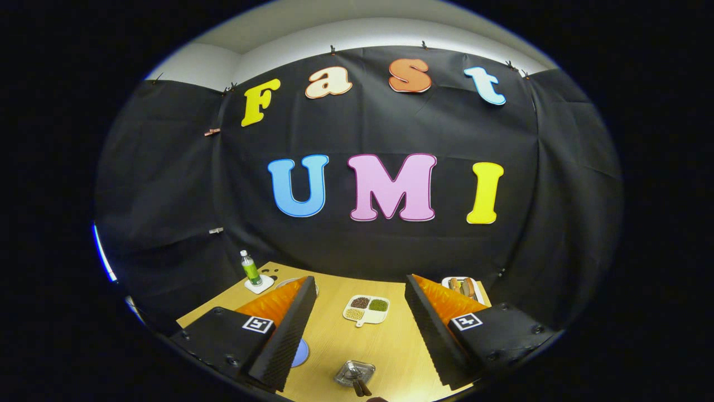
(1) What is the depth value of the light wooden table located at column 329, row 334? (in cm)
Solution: It's roughly 45.7 centimetres from the lens.
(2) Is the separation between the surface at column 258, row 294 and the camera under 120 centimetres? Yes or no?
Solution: yes
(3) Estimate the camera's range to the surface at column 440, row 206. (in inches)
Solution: Roughly 28.3 inches.
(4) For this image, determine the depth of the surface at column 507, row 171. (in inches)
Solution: It's about 24.4 inches away.
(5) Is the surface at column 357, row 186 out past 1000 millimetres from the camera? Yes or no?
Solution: no
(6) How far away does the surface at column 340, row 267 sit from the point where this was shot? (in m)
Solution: The camera is 0.873 metres from the surface at column 340, row 267.
